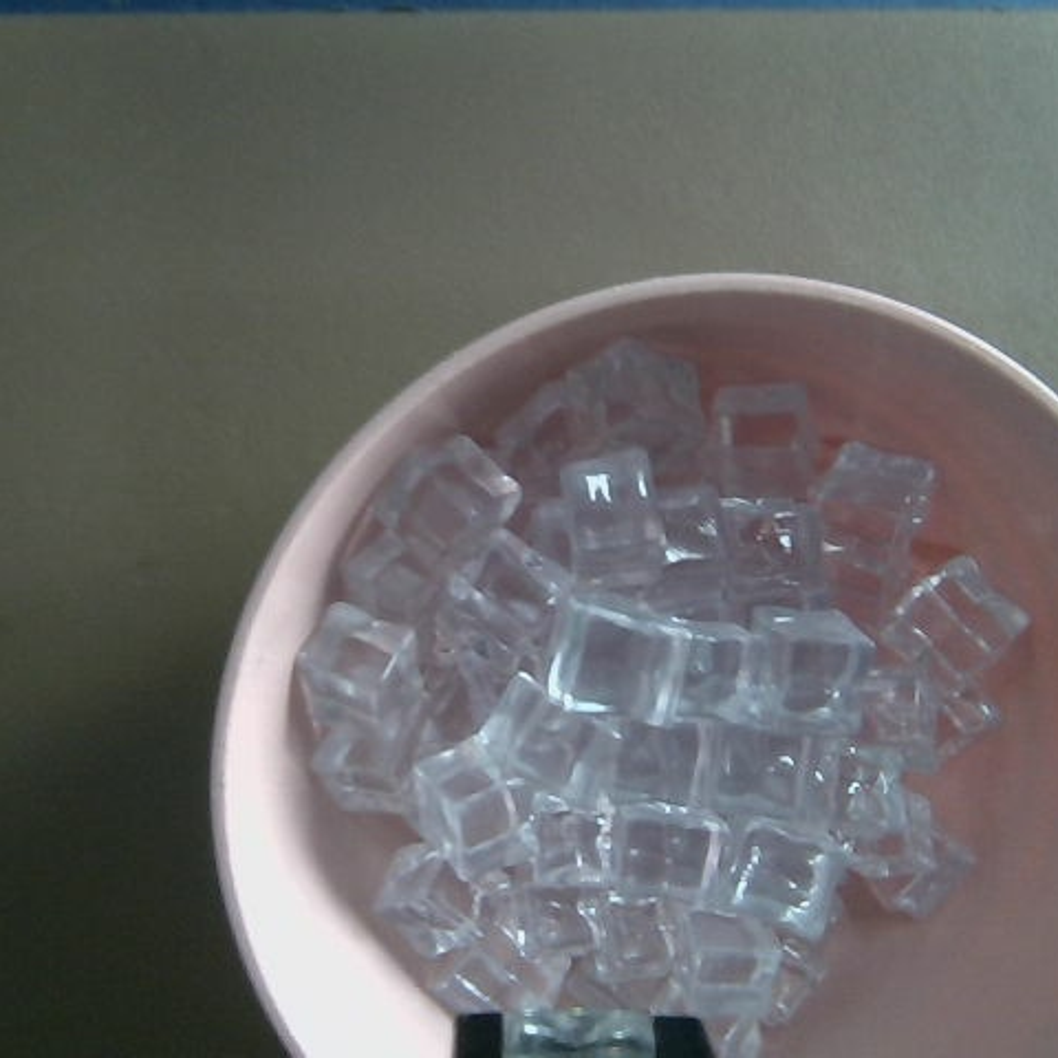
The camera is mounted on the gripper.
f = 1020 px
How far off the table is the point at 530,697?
65 mm.
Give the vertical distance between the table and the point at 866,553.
52 mm.
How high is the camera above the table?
296 mm.
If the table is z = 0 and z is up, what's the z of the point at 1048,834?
64 mm.
